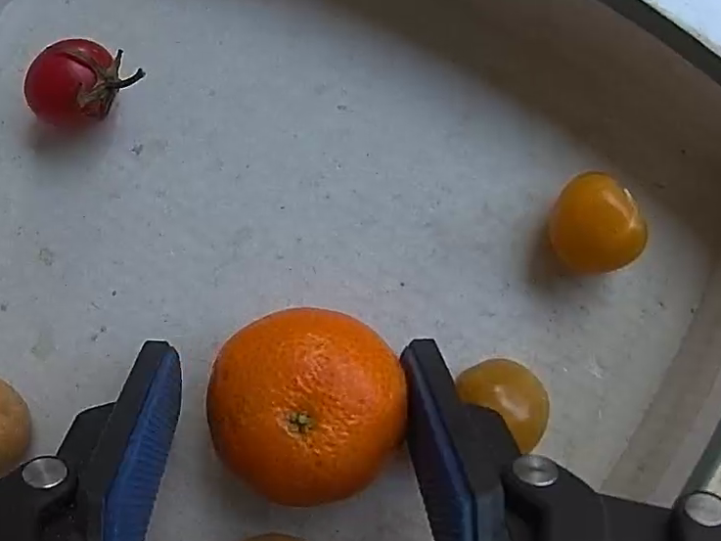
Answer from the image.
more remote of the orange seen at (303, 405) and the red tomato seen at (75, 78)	the red tomato
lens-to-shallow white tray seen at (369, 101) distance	5 inches
